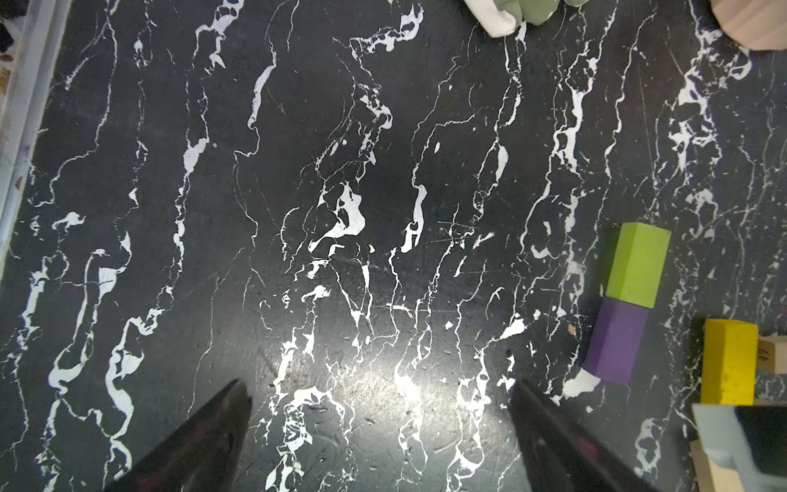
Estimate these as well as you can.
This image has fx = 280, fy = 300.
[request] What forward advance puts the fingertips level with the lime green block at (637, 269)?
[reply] 123 millimetres in the pointing direction.
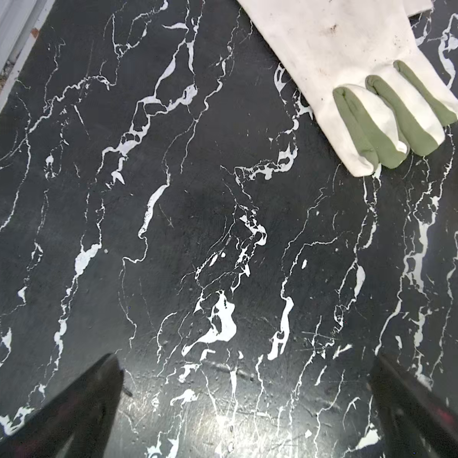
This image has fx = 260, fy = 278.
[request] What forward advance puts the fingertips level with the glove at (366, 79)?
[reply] 222 millimetres in the pointing direction.
